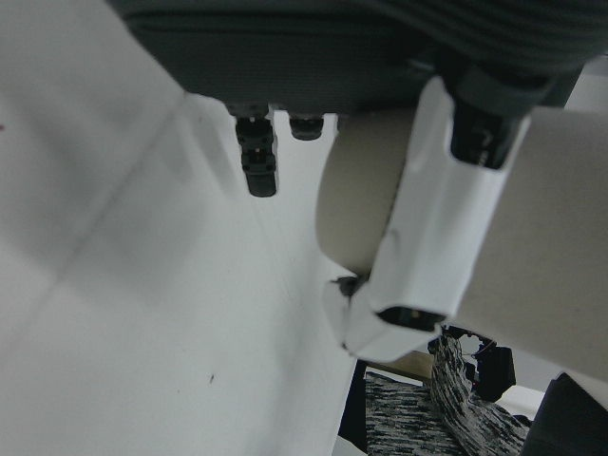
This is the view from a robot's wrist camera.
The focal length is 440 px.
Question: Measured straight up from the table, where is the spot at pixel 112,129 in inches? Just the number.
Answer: 0.0

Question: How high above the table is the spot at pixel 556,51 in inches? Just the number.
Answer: 6.5

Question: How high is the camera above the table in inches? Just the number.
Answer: 6.1

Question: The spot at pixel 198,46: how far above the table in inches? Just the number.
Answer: 4.2

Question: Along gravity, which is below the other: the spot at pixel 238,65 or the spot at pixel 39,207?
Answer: spot at pixel 39,207

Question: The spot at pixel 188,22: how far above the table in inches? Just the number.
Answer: 4.2

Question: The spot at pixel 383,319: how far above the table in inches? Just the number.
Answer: 5.8

